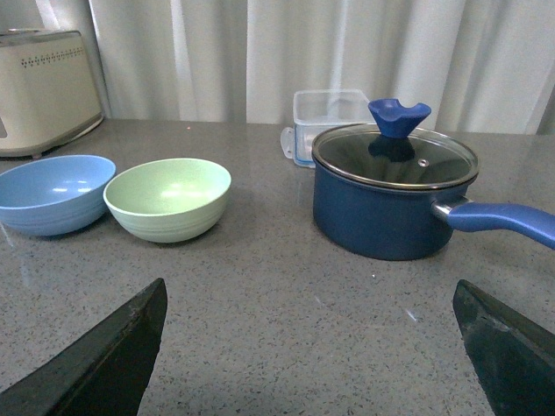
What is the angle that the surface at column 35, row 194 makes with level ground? approximately 50 deg
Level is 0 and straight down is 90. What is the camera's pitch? approximately 31 deg
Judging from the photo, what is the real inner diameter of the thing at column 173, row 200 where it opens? approximately 12.8 centimetres
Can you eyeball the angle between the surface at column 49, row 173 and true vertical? approximately 28 deg
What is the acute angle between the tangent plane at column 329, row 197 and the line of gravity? approximately 3 deg
